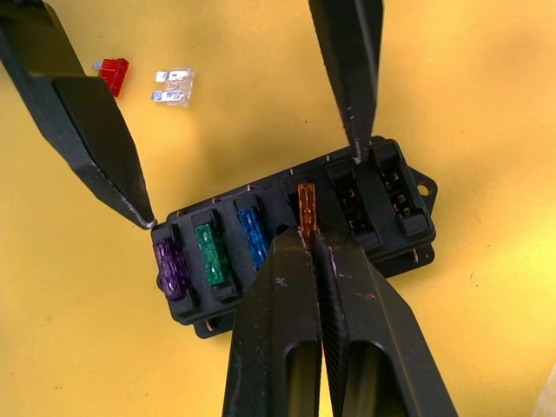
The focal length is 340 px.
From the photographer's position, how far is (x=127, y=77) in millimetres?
160

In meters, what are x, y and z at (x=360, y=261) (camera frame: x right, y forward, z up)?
(0.017, 0.073, -0.012)

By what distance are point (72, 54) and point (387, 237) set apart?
0.369 ft

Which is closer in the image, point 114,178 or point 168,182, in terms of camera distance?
point 114,178

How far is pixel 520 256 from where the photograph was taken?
0.121m

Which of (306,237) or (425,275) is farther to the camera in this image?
(425,275)

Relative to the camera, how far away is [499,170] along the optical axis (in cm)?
12.7

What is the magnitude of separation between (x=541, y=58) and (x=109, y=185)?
165mm

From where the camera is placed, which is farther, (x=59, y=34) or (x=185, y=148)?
(x=185, y=148)

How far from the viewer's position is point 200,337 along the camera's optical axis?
12.2 centimetres

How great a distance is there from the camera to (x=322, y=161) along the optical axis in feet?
0.386

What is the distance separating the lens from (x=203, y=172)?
5.76 inches

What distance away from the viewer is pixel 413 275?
0.126 metres

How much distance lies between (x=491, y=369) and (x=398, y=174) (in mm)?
75

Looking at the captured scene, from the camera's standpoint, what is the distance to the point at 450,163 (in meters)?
0.129

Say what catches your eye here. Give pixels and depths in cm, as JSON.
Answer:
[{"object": "black fuse box", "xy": [233, 245], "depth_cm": 11.7}, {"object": "orange fuse", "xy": [305, 205], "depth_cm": 10.9}, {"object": "red fuse", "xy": [113, 73], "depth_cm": 15.5}]

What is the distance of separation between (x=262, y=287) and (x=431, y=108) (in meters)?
0.106

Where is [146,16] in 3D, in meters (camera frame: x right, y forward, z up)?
(-0.066, 0.164, 0.094)
